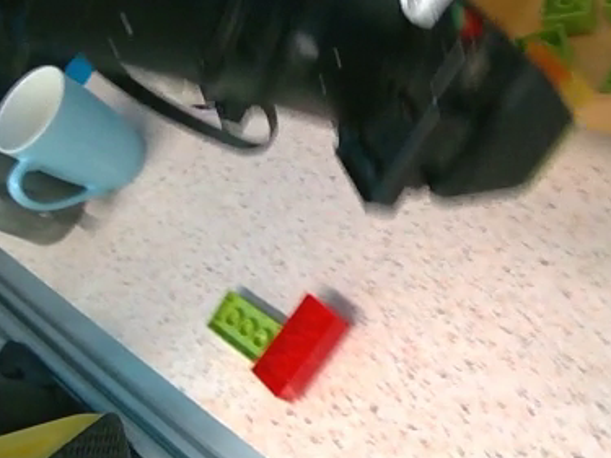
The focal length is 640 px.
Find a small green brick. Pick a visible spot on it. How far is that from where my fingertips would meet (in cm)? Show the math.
Where the fingertips would meet: pixel (389, 445), depth ~ 9.3 cm
Small green brick: pixel (238, 323), depth ~ 45.4 cm
Forward = object depth - fingertip depth = 45.4 - 9.3 = 36.1 cm
Right of the fingertips ~ -10.2 cm
Down from the fingertips ~ 4.7 cm
Total distance = sqrt(forward**2 + right**2 + down**2) = sqrt(36.1**2 + (-10.2)**2 + 4.7**2) = 37.8 cm
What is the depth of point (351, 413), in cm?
40.0
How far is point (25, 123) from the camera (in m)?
0.547
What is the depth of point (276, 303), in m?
0.461
